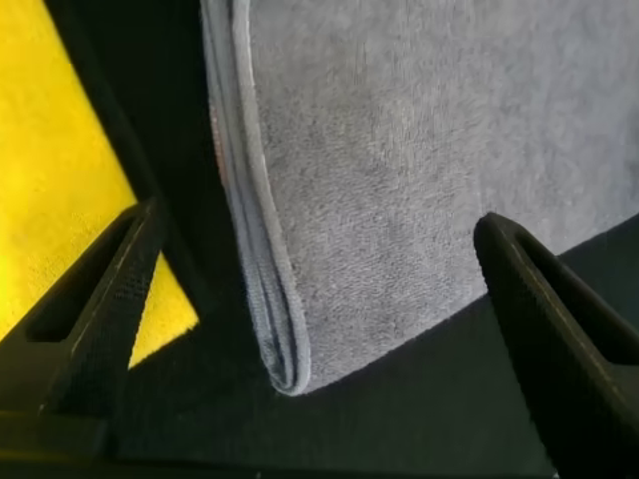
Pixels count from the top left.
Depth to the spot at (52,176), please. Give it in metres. 0.116 metres
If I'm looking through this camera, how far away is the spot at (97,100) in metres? 0.122 metres
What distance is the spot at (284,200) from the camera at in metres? 0.157 metres
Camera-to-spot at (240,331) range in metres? 0.162 metres
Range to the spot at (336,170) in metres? 0.172 metres
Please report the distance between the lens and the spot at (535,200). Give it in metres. 0.263 metres
